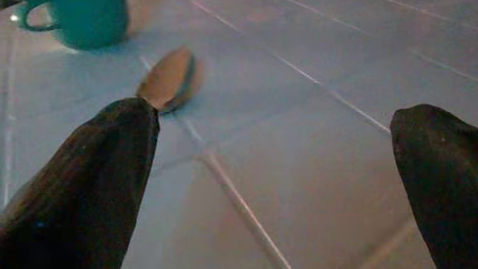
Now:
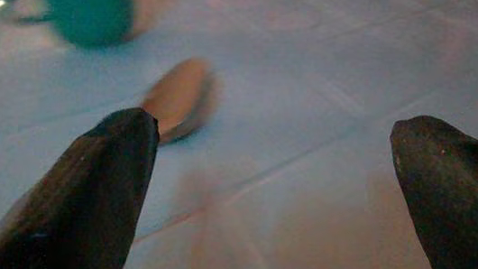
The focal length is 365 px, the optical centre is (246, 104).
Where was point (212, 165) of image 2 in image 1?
[200, 127]
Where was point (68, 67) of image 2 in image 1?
[76, 65]
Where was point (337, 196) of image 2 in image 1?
[296, 140]
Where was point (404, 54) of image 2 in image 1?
[360, 36]
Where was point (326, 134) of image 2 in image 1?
[290, 99]
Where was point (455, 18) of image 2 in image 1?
[409, 3]
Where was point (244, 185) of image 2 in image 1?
[225, 138]
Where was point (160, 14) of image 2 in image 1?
[150, 18]
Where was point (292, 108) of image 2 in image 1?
[263, 83]
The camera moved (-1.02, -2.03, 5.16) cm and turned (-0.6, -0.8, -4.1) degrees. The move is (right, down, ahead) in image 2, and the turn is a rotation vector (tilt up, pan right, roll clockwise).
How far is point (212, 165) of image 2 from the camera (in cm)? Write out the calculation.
Same point in image 1: (200, 127)
Lens distortion: small
With the camera's turn undone = (200, 127) rotated by (0.6, 0.8, 4.1) degrees = (204, 120)
Parallax in y = 120 - 165 = -45 px
Pixels from centre = 120 - 104 = 16 px
Depth = (focal length × move down - pixels from centre × move ahead) / parallax = (365 × (-2.03) - 16 × 5.16) / (-45) = (-740.95 - 82.56) / (-45) = -823.51 / (-45) = 18.3 cm
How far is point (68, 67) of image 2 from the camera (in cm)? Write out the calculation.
Same point in image 1: (76, 65)
Lens distortion: small
With the camera's turn undone = (76, 65) rotated by (0.6, 0.8, 4.1) degrees = (85, 50)
Parallax in x = 85 - 68 = 17 px
Pixels from centre = 85 - 246 = -161 px
Depth = (focal length × move right - pixels from centre × move ahead) / parallax = (365 × (-1.02) - (-161) × 5.16) / 17 = (-372.3 - (-830.76)) / 17 = 458.46 / 17 = 27.0 cm
